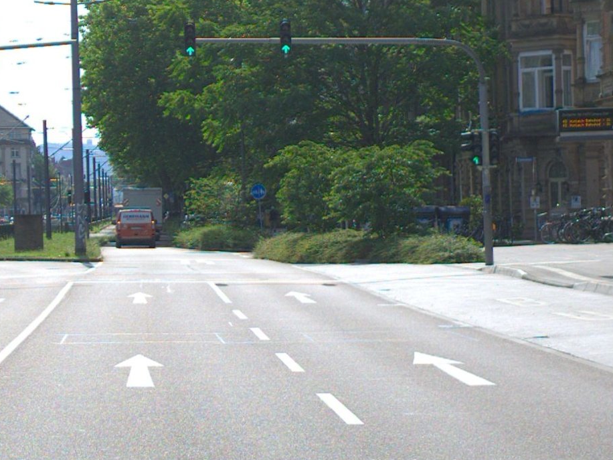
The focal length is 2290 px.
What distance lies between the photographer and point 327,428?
15.9 m

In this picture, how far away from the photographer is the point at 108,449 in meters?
14.6

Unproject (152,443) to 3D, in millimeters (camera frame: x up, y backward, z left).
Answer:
(-1385, -14952, 1005)

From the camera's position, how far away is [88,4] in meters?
76.6

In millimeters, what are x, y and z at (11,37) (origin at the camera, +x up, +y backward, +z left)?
(4625, -55103, 7116)

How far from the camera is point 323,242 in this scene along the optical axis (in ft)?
229

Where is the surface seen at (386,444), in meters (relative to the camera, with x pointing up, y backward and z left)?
(-1.38, -14.96, -0.52)

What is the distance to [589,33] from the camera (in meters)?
80.5

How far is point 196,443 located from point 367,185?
169 ft

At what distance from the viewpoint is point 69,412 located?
17383mm

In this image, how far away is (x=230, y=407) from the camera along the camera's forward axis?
58.8ft

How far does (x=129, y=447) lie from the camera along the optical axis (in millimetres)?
14754

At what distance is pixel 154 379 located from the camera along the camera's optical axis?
69.4 feet

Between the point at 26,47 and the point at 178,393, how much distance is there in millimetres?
36402
